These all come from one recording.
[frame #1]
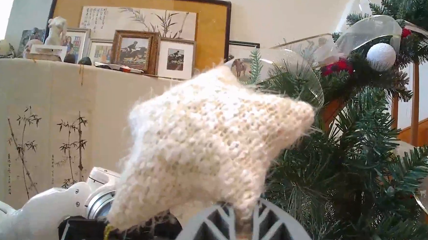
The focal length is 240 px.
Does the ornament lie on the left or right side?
right
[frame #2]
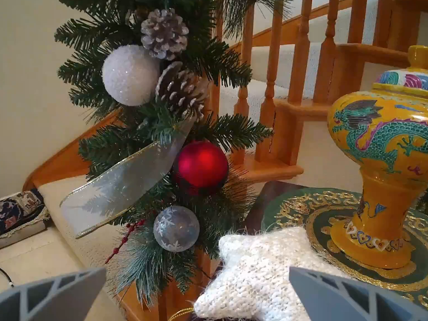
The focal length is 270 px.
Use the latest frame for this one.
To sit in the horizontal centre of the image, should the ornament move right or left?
right
